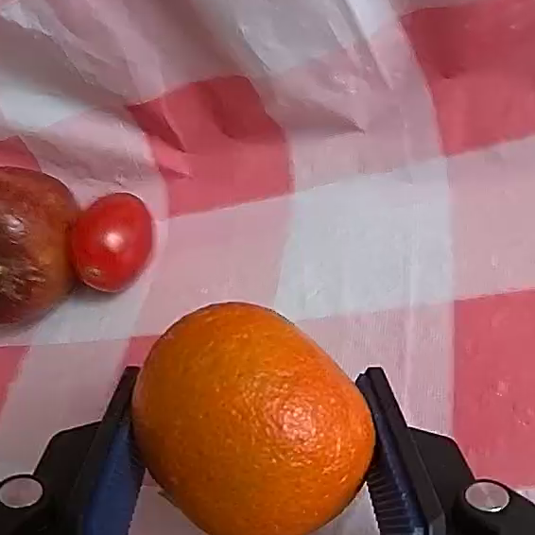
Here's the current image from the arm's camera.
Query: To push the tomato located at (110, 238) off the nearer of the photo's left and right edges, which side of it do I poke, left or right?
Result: right
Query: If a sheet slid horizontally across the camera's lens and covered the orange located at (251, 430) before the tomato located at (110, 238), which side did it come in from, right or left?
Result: right
